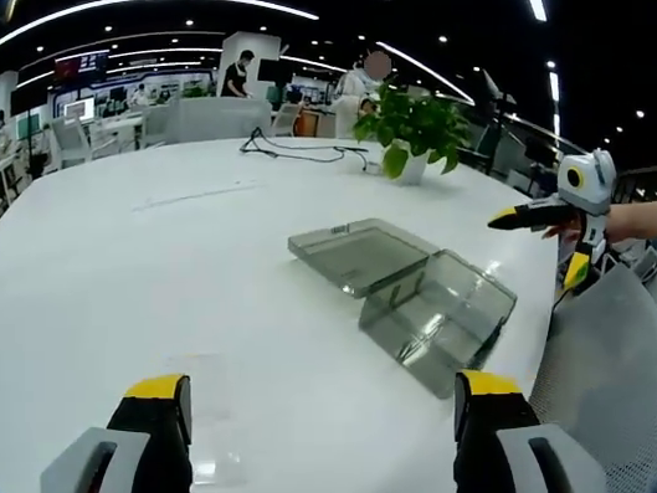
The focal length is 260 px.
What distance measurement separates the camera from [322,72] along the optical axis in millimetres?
4774

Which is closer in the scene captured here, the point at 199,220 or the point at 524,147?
the point at 199,220

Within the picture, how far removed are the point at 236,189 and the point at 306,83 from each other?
5465mm

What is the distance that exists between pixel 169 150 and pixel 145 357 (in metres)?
0.81

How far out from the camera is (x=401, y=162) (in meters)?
0.67

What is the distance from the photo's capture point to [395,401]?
174 mm

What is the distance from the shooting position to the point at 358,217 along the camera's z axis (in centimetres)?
45.6

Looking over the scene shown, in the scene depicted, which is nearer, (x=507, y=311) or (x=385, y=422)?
(x=385, y=422)

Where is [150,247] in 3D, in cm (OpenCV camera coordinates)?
(-22.8, -0.2, 28.2)

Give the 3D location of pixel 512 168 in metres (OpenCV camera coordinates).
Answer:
(3.706, -1.632, 4.178)

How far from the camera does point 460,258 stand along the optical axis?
0.30m

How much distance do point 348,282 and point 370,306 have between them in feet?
0.11

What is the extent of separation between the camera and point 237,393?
159 millimetres

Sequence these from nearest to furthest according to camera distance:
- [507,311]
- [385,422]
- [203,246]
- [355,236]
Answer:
1. [385,422]
2. [507,311]
3. [203,246]
4. [355,236]

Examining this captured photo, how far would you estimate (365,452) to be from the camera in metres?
0.14

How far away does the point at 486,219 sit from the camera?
636 mm

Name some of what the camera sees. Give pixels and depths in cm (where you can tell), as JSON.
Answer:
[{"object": "flat clear divider", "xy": [210, 424]}, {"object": "box", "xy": [439, 319], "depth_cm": 26.2}]
